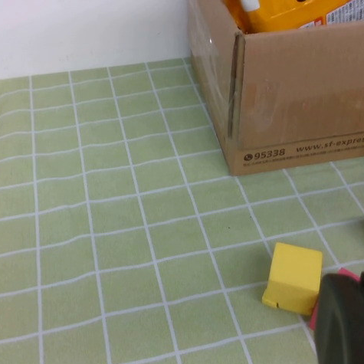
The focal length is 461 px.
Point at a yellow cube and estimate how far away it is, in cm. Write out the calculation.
Position in the image: (293, 277)
Edges: (286, 310), (302, 248)
Apparent size = √((302 - 286)² + (310 - 248)²) = 64 px
Real size ≈ 5.1 cm
Distance from the camera = focal length · real size / apparent size = 461 · 5.1 / 64 = 36.7 cm
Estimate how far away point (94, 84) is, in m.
0.605
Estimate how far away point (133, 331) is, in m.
0.365
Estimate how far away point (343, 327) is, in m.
0.087
